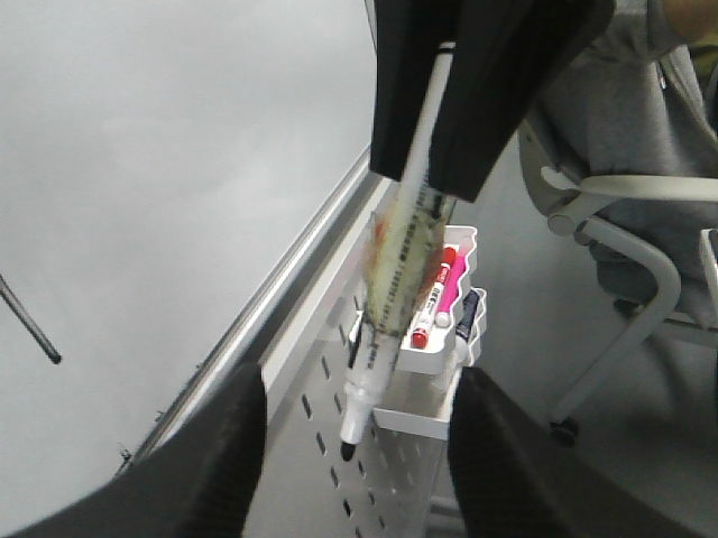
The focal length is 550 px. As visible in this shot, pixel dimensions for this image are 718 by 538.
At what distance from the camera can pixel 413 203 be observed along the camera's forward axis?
157 mm

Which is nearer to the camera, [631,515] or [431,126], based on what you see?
[631,515]

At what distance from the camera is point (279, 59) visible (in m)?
0.373

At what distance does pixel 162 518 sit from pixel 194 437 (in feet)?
0.065

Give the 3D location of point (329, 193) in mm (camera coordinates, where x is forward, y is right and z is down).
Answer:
(443, -25, -43)

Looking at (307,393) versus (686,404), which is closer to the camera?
(307,393)

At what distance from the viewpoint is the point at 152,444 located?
249mm

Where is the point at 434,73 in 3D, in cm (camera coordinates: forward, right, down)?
(16.1, 2.2, -5.0)

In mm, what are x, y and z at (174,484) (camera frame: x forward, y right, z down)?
(70, -23, 30)

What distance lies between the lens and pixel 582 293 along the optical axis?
1.478 meters

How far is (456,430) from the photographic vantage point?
10.8 centimetres

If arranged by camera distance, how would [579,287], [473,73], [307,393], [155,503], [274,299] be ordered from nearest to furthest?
1. [155,503]
2. [473,73]
3. [274,299]
4. [307,393]
5. [579,287]

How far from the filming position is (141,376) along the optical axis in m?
0.243

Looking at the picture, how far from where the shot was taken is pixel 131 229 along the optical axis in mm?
239

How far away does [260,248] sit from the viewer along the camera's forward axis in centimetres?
33.8

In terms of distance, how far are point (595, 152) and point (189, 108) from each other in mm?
684

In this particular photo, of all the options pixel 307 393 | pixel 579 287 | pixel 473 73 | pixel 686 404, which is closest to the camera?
pixel 473 73

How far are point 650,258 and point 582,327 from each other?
60.3 centimetres

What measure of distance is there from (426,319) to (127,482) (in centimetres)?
44.6

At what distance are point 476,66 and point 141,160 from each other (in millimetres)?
159

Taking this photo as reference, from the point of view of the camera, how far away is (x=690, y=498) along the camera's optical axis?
101.2cm

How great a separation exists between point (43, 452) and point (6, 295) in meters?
0.059
